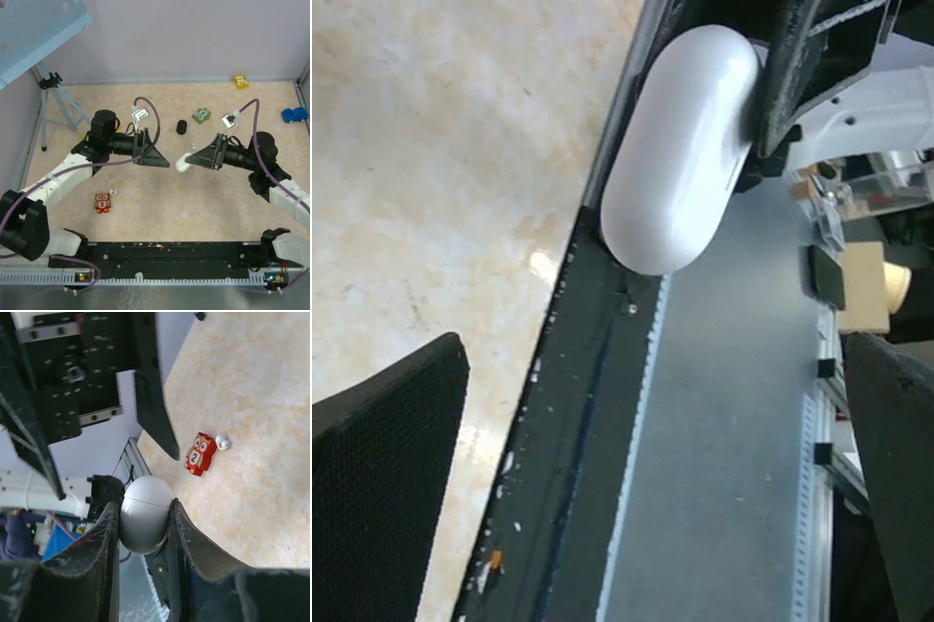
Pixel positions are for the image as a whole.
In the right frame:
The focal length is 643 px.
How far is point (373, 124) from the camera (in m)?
0.359
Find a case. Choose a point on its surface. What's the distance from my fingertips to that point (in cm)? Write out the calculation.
Where the fingertips would meet: pixel (656, 350), depth ~ 14.9 cm
Case: pixel (681, 148), depth ~ 15.5 cm
Forward = object depth - fingertip depth = 15.5 - 14.9 = 0.6 cm
Right of the fingertips ~ 0.6 cm
Down from the fingertips ~ -4.8 cm
Total distance = sqrt(forward**2 + right**2 + down**2) = sqrt(0.6**2 + 0.6**2 + (-4.8)**2) = 4.9 cm
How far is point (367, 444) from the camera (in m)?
0.097
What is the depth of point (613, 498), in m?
0.474
